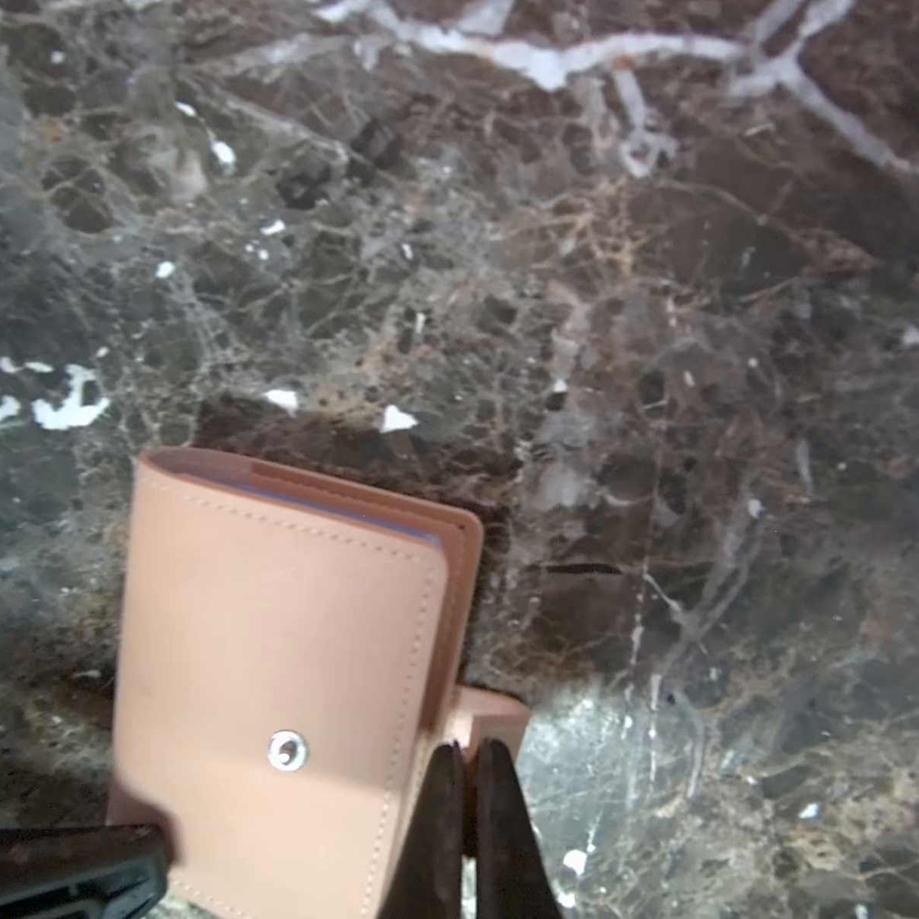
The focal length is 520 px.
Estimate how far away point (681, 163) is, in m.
0.109
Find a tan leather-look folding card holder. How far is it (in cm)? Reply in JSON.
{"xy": [298, 595], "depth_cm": 10.7}
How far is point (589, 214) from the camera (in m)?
0.112
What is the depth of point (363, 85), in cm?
11.5
